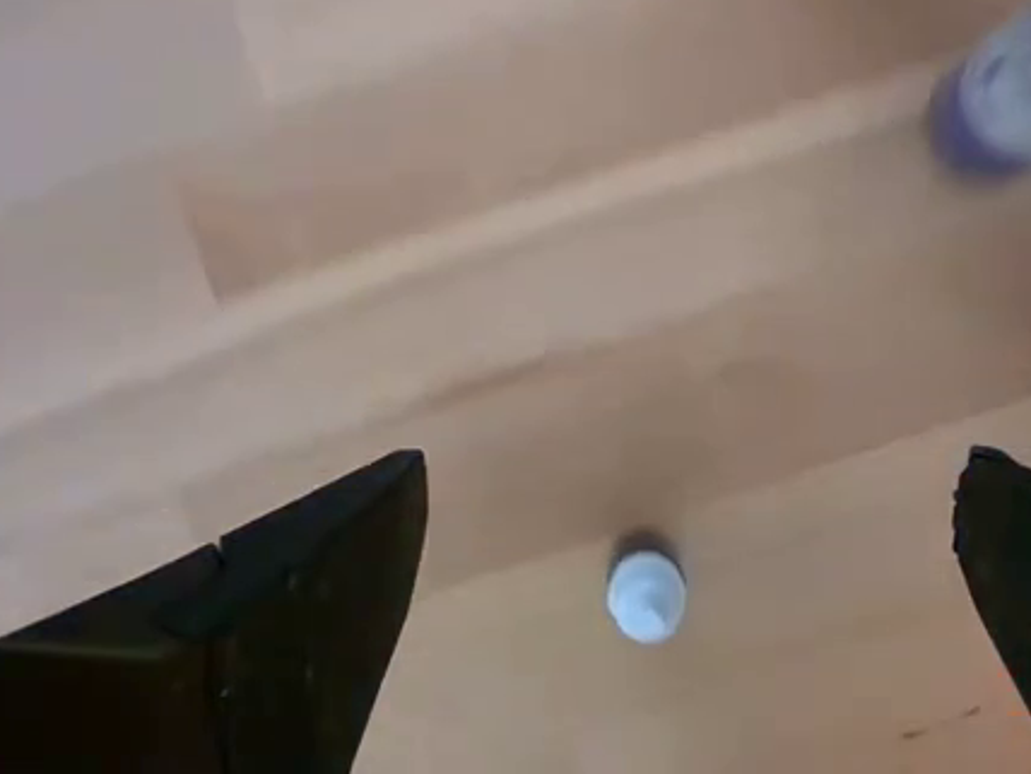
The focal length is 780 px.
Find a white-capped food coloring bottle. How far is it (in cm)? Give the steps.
Location: (641, 594)
Endpoints: (605, 585), (685, 585)
Span in pixels = 685 - 605 = 80 px
Physical span ≈ 1.9 cm
Distance from the camera = focal length × physical span / span in pixels = 780 × 1.9 / 80 = 18.5 cm
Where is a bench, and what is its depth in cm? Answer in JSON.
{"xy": [174, 194], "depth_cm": 21.3}
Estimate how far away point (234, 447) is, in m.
0.210
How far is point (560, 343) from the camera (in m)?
0.209
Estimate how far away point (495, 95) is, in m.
0.211
